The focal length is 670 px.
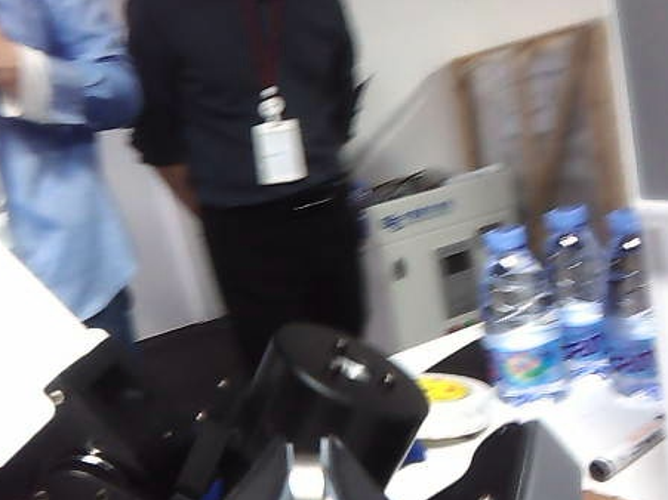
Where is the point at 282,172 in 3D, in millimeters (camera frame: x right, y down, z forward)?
(-92, -138, 1197)

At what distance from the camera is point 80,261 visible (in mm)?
982

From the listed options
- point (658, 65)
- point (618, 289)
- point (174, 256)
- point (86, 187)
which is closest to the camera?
point (658, 65)

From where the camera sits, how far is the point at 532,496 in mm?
201

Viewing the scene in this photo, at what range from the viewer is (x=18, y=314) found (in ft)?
0.843

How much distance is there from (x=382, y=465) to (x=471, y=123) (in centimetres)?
194.0

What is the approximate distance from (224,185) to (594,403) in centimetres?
78.8

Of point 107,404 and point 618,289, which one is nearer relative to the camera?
point 107,404

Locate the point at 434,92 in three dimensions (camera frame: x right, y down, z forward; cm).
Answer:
(32.1, -50.5, 221.3)

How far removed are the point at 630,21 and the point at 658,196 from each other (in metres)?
0.079

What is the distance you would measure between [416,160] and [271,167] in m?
1.158

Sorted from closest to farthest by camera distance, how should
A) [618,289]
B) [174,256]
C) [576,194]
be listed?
[618,289]
[576,194]
[174,256]

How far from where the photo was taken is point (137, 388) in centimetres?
27.2

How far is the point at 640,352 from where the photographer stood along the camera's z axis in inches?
22.92

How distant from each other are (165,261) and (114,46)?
191.8 cm

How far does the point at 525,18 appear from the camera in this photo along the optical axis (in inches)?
83.44

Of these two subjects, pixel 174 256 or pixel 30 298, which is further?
pixel 174 256

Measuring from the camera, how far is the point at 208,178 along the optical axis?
1.227 metres

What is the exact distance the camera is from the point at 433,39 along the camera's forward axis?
217.8 cm

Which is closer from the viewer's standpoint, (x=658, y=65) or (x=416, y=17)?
(x=658, y=65)

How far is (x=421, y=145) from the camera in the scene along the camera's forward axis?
89.03 inches

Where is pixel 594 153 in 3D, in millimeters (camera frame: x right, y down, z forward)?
(643, -238, 1727)

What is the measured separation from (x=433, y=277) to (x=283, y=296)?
0.593 metres
